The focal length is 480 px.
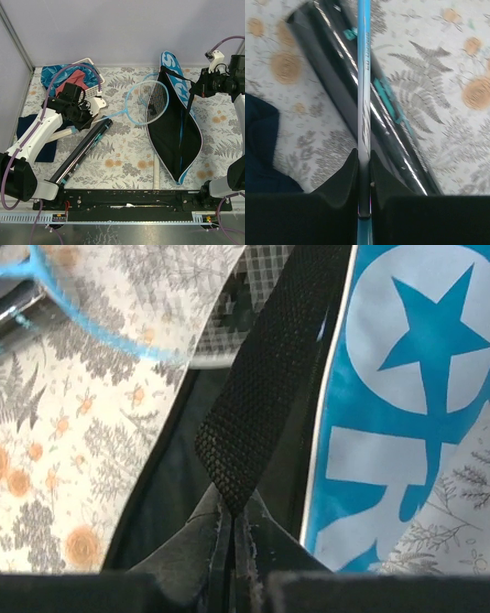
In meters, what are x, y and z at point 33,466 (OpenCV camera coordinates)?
(-0.225, 0.040, 0.500)

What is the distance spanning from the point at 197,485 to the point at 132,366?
5.42 inches

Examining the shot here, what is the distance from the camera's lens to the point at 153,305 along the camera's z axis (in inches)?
18.58

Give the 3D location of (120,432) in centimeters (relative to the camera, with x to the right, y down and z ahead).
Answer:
(-12.4, 0.3, 47.1)

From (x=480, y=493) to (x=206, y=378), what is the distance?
24.8cm

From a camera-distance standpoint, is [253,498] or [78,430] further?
[78,430]

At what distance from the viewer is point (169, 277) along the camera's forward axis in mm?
469

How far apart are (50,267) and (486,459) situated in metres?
0.472

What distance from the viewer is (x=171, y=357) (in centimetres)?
46.0

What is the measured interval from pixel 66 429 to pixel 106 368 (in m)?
0.077

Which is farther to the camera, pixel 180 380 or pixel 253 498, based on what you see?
pixel 180 380

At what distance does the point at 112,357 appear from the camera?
0.481 meters

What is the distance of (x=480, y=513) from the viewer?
1.194 feet

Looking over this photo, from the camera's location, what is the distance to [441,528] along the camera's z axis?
0.371 meters

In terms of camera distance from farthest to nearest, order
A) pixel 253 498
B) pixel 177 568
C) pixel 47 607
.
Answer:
pixel 253 498
pixel 177 568
pixel 47 607

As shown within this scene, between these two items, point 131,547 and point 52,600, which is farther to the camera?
point 131,547

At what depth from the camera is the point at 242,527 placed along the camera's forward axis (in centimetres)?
10.1

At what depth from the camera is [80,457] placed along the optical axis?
483 millimetres

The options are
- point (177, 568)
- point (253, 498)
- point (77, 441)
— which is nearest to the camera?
point (177, 568)

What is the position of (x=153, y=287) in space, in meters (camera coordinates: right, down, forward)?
(-0.092, -0.141, 0.474)

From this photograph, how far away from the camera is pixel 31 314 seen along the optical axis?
0.461 metres

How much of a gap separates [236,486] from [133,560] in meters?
0.368

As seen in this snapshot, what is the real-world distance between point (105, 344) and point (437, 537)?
35.8cm
